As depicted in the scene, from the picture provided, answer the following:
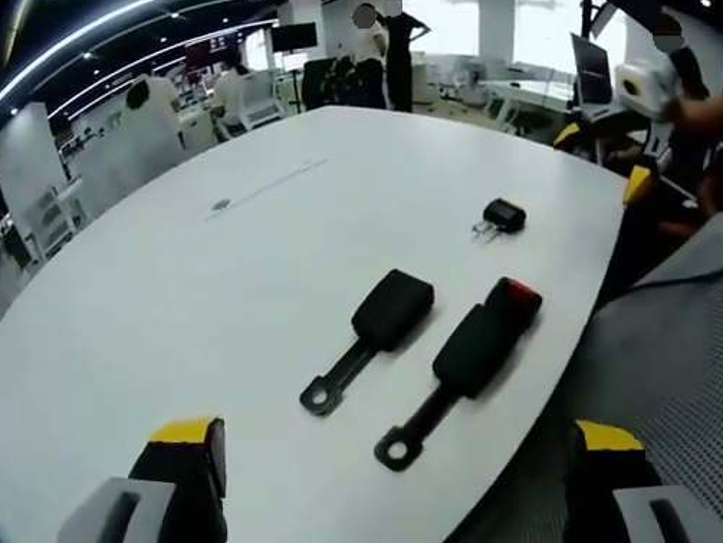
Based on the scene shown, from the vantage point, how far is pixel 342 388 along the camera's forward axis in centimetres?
24.5

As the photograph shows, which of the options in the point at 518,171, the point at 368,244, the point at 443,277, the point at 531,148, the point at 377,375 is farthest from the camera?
the point at 531,148

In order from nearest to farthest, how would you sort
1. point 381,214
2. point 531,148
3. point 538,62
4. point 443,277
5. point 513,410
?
point 513,410 < point 443,277 < point 381,214 < point 531,148 < point 538,62

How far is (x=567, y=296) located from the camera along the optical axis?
0.923ft

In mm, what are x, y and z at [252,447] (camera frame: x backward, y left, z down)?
(-211, 94, 144)

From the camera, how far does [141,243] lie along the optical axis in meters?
0.483

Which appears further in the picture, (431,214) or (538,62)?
(538,62)

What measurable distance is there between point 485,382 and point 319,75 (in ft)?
8.811

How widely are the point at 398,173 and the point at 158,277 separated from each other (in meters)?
0.443

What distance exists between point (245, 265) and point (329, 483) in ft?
0.944

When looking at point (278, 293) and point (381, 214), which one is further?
point (381, 214)

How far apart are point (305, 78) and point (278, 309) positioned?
2.592 m

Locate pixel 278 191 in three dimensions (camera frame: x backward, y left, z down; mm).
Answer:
(-530, 154, -145)

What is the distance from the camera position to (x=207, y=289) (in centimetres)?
35.9

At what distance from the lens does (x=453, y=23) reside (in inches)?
120.58

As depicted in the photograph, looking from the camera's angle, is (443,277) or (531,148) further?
(531,148)

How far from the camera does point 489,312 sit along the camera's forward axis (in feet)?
0.801

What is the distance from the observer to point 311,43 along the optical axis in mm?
3203

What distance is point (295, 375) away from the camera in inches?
10.21

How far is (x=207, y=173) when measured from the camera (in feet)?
2.248

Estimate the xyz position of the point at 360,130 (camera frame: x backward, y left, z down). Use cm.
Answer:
(-76.4, 1.1, -38.3)

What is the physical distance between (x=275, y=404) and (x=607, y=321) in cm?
33.3

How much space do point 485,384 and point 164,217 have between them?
2.119 feet
